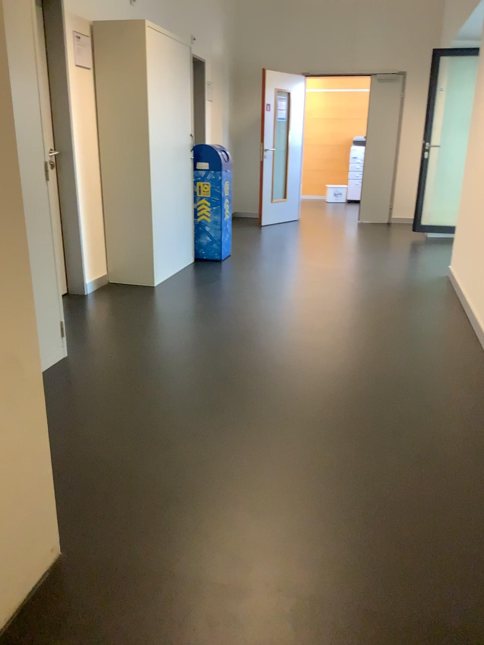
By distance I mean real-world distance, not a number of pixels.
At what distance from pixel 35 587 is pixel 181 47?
4194 mm

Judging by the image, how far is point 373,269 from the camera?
15.9 ft

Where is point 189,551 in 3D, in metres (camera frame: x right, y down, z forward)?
(-0.15, 0.66, 1.51)

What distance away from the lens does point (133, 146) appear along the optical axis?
13.1 ft

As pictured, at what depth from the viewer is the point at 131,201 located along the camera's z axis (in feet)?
13.5

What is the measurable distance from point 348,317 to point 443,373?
0.93 m

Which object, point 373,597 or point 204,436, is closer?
point 373,597

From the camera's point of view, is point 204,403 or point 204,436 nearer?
point 204,436

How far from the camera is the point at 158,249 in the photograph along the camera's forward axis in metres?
4.23

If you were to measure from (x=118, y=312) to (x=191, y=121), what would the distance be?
2220mm

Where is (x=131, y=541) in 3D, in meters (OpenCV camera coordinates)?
(-0.32, 0.65, 1.54)

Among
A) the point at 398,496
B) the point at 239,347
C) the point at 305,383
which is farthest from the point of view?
the point at 239,347

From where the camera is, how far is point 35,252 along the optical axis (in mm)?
1310

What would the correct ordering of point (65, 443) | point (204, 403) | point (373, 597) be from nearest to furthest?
point (373, 597) < point (65, 443) < point (204, 403)

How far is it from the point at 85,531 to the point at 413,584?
93 centimetres

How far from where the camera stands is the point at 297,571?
1447 millimetres

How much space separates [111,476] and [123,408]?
51cm

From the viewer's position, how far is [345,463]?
6.37ft

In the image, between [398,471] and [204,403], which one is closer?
[398,471]

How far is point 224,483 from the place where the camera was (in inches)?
71.3

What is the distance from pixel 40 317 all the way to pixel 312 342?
5.34ft

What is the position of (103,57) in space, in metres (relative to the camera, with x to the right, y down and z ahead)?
(-0.99, -1.85, 3.86)

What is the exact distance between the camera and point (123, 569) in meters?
1.44
